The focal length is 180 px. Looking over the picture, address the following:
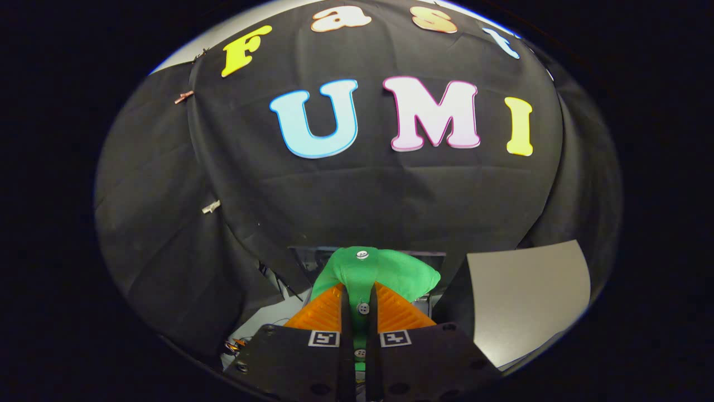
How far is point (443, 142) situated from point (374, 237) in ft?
1.824

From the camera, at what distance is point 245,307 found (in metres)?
1.056

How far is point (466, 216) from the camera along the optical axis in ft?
2.455

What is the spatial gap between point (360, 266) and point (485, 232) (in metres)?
0.918

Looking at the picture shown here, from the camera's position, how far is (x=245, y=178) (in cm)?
70.8

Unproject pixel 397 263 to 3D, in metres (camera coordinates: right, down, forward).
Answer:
(0.032, 0.056, 0.154)

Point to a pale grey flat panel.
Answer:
(524, 296)

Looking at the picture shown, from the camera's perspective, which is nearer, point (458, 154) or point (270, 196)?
point (458, 154)

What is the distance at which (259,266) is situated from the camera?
1095 millimetres

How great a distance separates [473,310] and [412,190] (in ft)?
1.827

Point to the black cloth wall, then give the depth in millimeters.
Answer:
[357, 195], 728 millimeters

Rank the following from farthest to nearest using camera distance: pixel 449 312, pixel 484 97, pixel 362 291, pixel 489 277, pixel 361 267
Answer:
pixel 484 97, pixel 449 312, pixel 489 277, pixel 361 267, pixel 362 291

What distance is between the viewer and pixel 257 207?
0.801 m

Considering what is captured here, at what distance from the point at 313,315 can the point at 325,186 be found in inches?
26.10

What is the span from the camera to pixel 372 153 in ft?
2.059

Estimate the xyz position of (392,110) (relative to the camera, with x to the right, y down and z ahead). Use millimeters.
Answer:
(107, -381, 533)

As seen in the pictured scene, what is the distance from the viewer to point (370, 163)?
65.0cm

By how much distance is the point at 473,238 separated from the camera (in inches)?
32.23

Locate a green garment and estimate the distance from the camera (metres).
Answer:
[385, 271], 0.146 metres

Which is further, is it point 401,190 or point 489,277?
point 401,190
